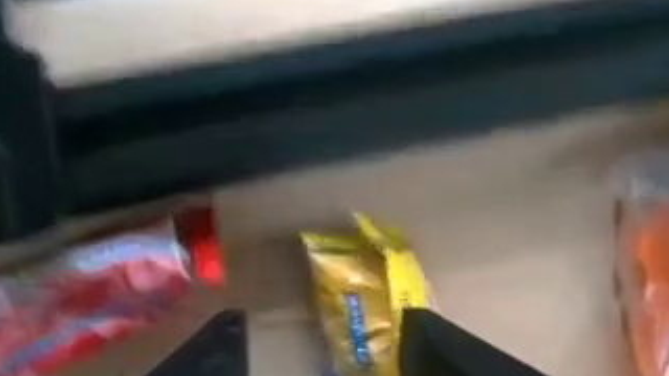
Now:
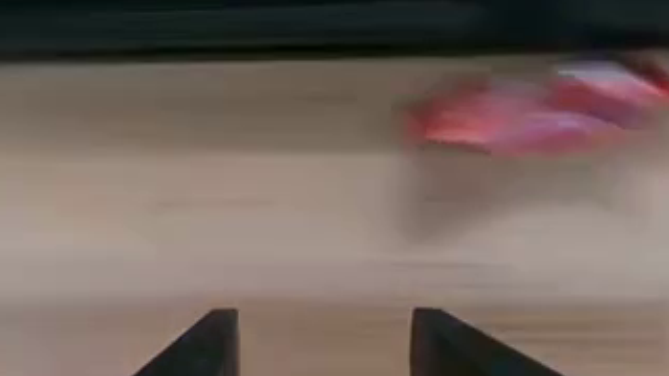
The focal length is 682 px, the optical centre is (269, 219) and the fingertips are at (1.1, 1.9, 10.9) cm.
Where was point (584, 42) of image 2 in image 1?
[85, 210]
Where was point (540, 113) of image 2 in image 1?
[49, 321]
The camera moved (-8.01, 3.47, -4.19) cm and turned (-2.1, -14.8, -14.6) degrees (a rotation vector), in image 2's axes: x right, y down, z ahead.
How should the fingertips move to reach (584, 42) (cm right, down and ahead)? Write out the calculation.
Match in image 1: (85, 210)
Lens distortion: small
With the camera's turn undone = (85, 210) rotated by (2.1, 14.8, 14.6) degrees = (274, 163)
Parallax in x = 274 - 584 = -310 px
Pixels from centre = 274 - 269 = 5 px
Depth = (focal length * move right - pixels from centre * move ahead) / parallax = (682 * (-8.01) - 5 * (-4.19)) / (-310) = (-5462.82 - (-20.95)) / (-310) = -5441.87 / (-310) = 17.6 cm
Right of the camera = (x - centre x) * depth / focal length = (584 - 269) * 17.6 / 682 = 8.1 cm
Down from the camera = (y - centre y) * depth / focal length = (42 - 219) * 17.6 / 682 = -4.6 cm
Offset = (right, down, depth) - fingertips = (8.1, -4.6, 17.6) - (1.1, 1.9, 10.9) = (7.0, -6.5, 6.7) cm
Between the fingers? no
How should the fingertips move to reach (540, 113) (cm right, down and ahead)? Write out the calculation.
Match in image 1: (49, 321)
Lens distortion: small
With the camera's turn undone = (49, 321) rotated by (2.1, 14.8, 14.6) degrees = (217, 257)
Parallax in x = 217 - 540 = -323 px
Pixels from centre = 217 - 269 = -52 px
Depth = (focal length * move right - pixels from centre * move ahead) / parallax = (682 * (-8.01) - (-52) * (-4.19)) / (-323) = (-5462.82 - 217.88) / (-323) = -5680.7 / (-323) = 17.6 cm
Right of the camera = (x - centre x) * depth / focal length = (540 - 269) * 17.6 / 682 = 7.0 cm
Down from the camera = (y - centre y) * depth / focal length = (113 - 219) * 17.6 / 682 = -2.7 cm
Offset = (right, down, depth) - fingertips = (7.0, -2.7, 17.6) - (1.1, 1.9, 10.9) = (5.9, -4.6, 6.7) cm
Between the fingers? no
